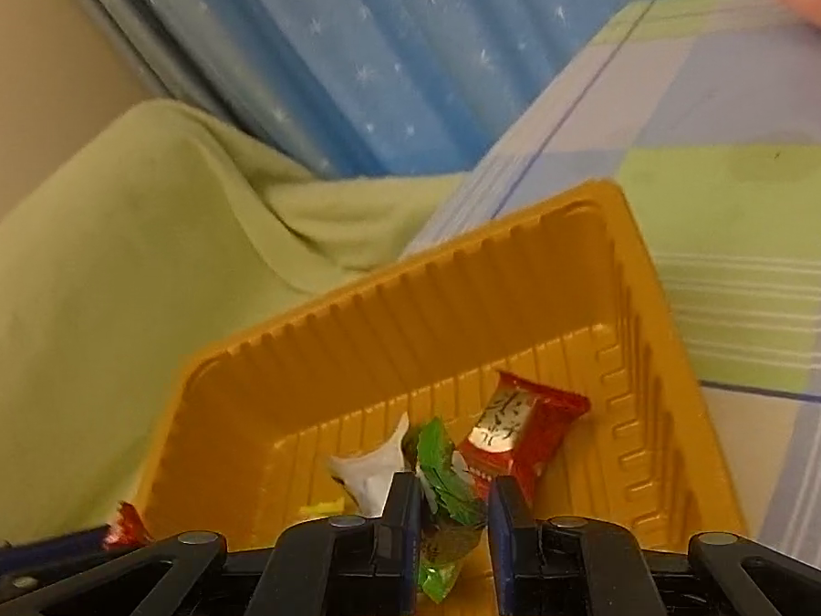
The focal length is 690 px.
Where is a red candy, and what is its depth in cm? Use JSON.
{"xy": [524, 423], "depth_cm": 28.4}
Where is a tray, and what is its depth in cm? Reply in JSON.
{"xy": [554, 292], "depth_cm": 33.7}
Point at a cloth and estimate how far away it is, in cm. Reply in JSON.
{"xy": [11, 412], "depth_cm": 94.0}
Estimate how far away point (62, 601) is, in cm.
6.9
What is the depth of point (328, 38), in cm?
99.9
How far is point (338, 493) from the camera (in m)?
0.349
